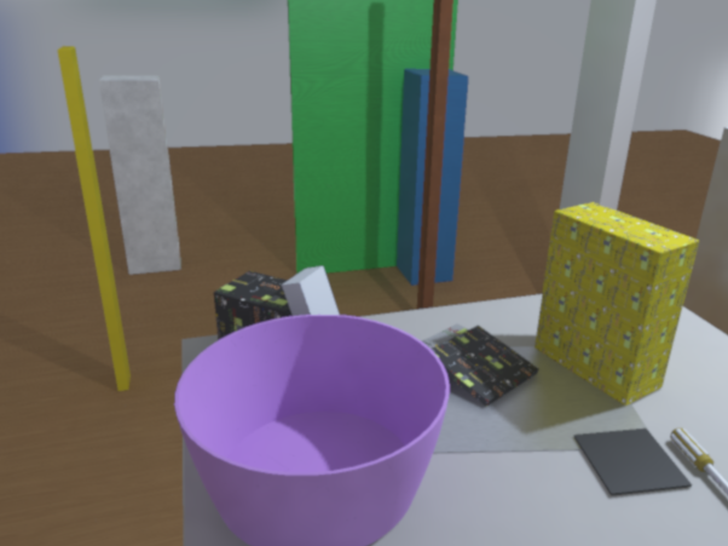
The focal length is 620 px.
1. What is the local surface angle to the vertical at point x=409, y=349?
7°
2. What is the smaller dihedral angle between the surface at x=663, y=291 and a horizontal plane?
90°
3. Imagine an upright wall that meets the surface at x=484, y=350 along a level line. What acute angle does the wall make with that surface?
80°
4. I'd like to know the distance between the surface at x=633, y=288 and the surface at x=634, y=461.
188 mm
